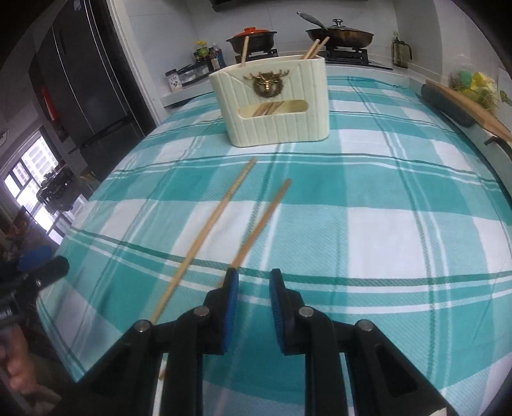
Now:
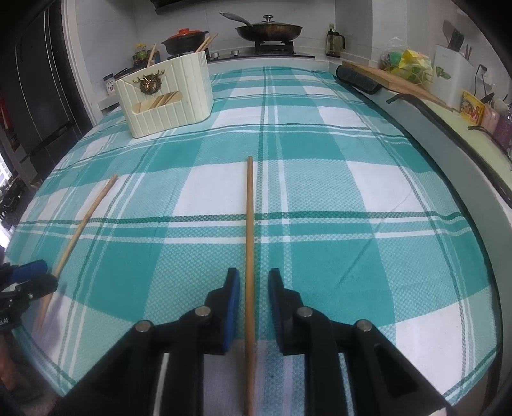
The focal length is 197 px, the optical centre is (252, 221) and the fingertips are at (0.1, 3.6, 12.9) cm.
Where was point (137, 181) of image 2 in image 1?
[273, 214]
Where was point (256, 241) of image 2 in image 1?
[431, 308]
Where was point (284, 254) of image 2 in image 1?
[448, 319]
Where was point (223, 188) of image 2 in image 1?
[394, 244]
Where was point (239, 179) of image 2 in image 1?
[405, 234]
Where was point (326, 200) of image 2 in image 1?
[469, 263]
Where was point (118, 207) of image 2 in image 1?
[256, 251]
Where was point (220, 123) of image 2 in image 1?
[349, 147]
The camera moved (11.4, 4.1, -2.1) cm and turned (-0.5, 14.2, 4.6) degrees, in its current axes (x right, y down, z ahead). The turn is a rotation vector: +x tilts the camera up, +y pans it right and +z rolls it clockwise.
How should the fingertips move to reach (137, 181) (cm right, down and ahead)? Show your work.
In image 1: (273, 214)
Lens distortion: too large to triangulate
Depth ≈ 20.8 cm
Right of the camera ≈ -14.1 cm
Down from the camera ≈ -4.9 cm
Offset = (right, down, depth) - fingertips = (-14.1, -4.9, 20.8) - (0.1, 3.6, 12.9) = (-14.2, -8.5, 7.9) cm
Between the fingers? no
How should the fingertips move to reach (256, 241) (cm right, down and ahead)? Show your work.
In image 1: (431, 308)
Lens distortion: too large to triangulate
Depth ≈ 14.5 cm
Right of the camera = (x - centre x) × depth / focal length = (256 - 252) × 14.5 / 197 = 0.3 cm
Down from the camera = (y - centre y) × depth / focal length = (241 - 221) × 14.5 / 197 = 1.5 cm
Offset = (right, down, depth) - fingertips = (0.3, 1.5, 14.5) - (0.1, 3.6, 12.9) = (0.2, -2.1, 1.6) cm
Between the fingers? no
